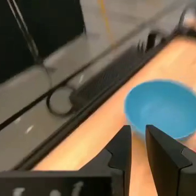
Tell me the sideways offset of the bowl at column 165, row 109 relative to the end effector. No need to be exact.
Right by 0.09 m
Given the gripper's current pointing direction, how far ahead of the fingertips is the bowl at column 165, row 109? No need to be exact.
0.26 m
